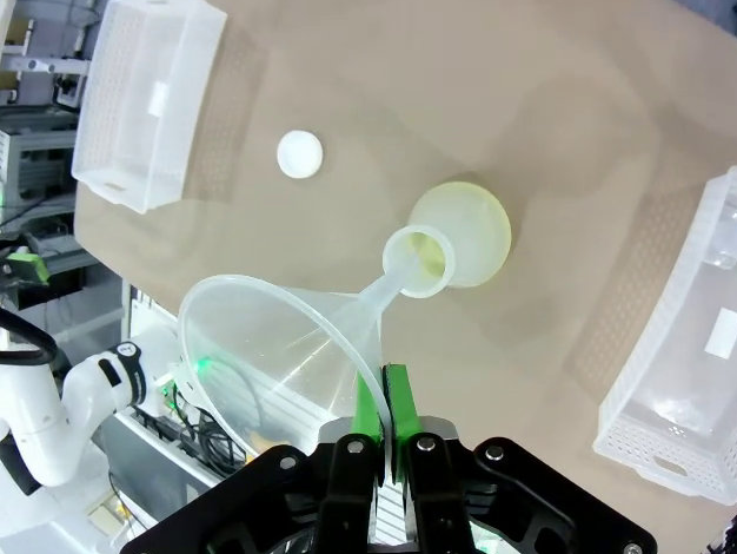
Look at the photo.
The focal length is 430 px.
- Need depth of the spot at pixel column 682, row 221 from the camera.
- 0.336 meters
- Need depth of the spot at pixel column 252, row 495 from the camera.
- 0.087 meters
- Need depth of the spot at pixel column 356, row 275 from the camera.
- 0.479 meters
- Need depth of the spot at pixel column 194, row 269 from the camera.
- 0.572 meters
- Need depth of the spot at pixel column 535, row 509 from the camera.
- 0.086 meters
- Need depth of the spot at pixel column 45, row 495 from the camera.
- 1.793 meters
